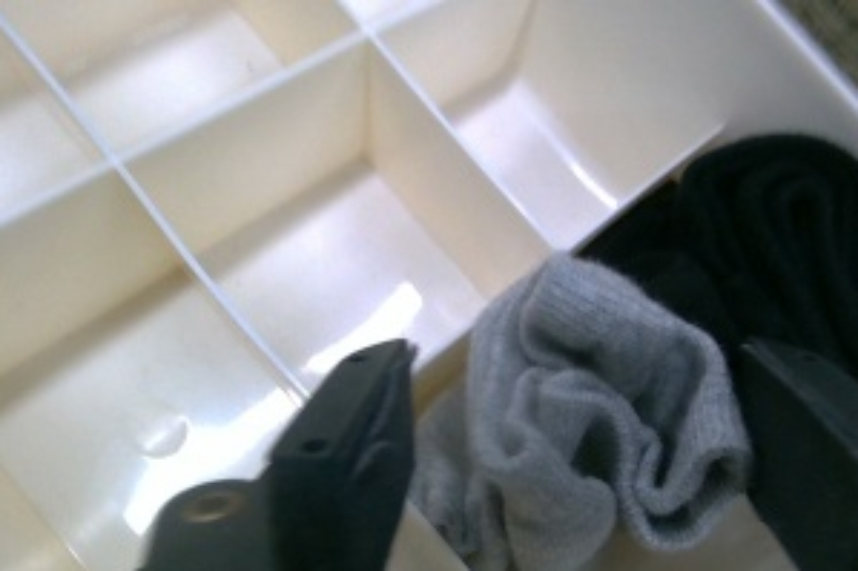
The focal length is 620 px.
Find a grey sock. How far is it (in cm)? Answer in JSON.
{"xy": [604, 440], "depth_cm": 9.8}
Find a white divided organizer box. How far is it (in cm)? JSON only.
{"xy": [239, 187], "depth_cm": 14.6}
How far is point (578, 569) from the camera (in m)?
0.11
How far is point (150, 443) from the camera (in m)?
0.14
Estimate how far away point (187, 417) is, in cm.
14.8
